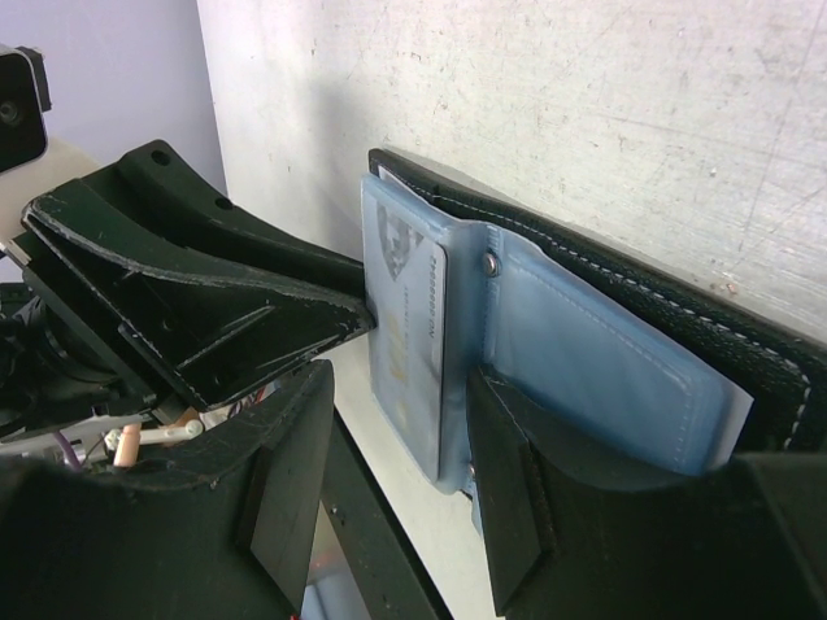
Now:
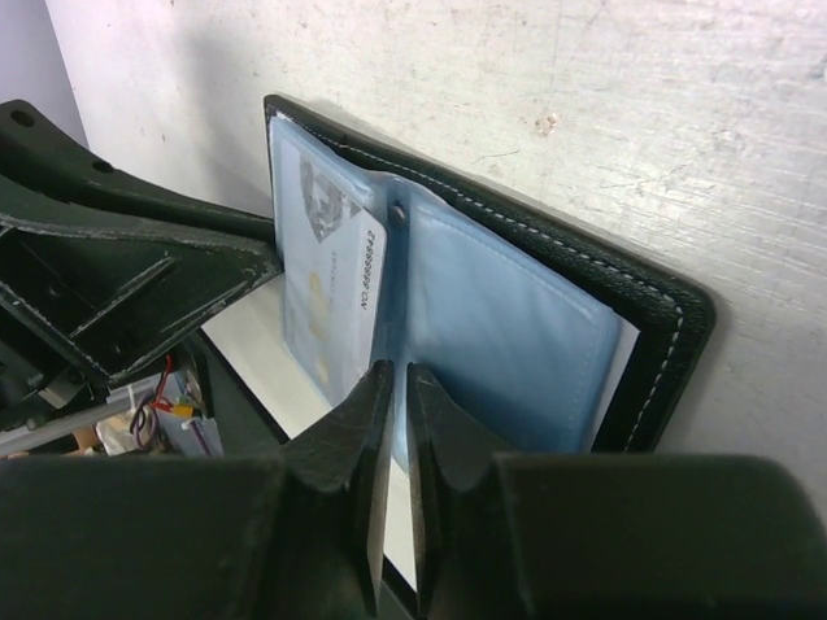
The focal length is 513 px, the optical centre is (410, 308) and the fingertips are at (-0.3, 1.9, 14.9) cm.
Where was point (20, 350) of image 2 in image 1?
[138, 372]
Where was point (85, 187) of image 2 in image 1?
[207, 225]
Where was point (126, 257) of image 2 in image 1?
[232, 301]
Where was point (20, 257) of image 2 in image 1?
[141, 293]
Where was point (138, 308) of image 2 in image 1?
[238, 346]
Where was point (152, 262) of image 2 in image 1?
[254, 308]
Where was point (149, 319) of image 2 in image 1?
[248, 357]
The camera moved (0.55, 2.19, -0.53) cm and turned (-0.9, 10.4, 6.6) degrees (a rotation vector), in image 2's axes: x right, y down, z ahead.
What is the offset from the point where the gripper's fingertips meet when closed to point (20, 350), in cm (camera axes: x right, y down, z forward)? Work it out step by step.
Match in image 1: (138, 372)
Lens distortion: small
Corrected for the turn = (138, 372) rotated by (0.9, -10.4, -6.6) degrees = (16, 412)
Parallax in y = 412 - 350 = 62 px
Pixels from centre = 412 - 308 = 104 px
Depth = (focal length · move down - pixels from centre · move ahead) / parallax = (513 · 2.19 - 104 · (-0.53)) / 62 = (1123.47 - (-55.12)) / 62 = 1178.59 / 62 = 19.0 cm
Right of the camera ≈ -14.7 cm
Down from the camera ≈ 1.6 cm
From the fingertips = (right, down, depth) - fingertips = (-14.7, 1.6, 19.0) - (-0.3, 1.9, 14.9) = (-14.4, -0.3, 4.1) cm
Would closing now pinch that exact spot? no
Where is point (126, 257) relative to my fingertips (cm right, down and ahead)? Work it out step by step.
Match in image 1: (232, 301)
Lens distortion: small
Corrected for the turn = (232, 301) rotated by (0.9, -10.4, -6.6) degrees = (119, 320)
Parallax in y = 320 - 257 = 63 px
Pixels from centre = 320 - 308 = 12 px
Depth = (focal length · move down - pixels from centre · move ahead) / parallax = (513 · 2.19 - 12 · (-0.53)) / 63 = (1123.47 - (-6.36)) / 63 = 1129.83 / 63 = 17.9 cm
Right of the camera = (x - centre x) · depth / focal length = (126 - 410) · 17.9 / 513 = -9.9 cm
Down from the camera = (y - centre y) · depth / focal length = (257 - 308) · 17.9 / 513 = -1.8 cm
From the fingertips = (right, down, depth) - fingertips = (-9.9, -1.8, 17.9) - (-0.3, 1.9, 14.9) = (-9.6, -3.7, 3.0) cm
Would closing now pinch that exact spot? no
